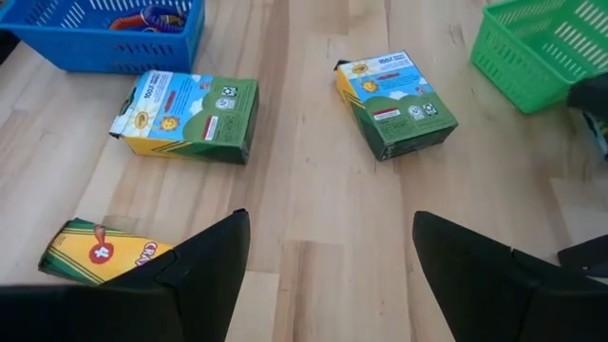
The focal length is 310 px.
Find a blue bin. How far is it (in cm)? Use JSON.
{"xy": [112, 56], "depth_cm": 27.6}
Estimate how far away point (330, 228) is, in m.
0.24
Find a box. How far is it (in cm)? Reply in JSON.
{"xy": [406, 122], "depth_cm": 26.0}
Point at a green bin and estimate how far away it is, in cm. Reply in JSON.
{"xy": [541, 44], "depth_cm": 36.5}
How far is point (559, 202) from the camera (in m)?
0.26
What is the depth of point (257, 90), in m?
0.27
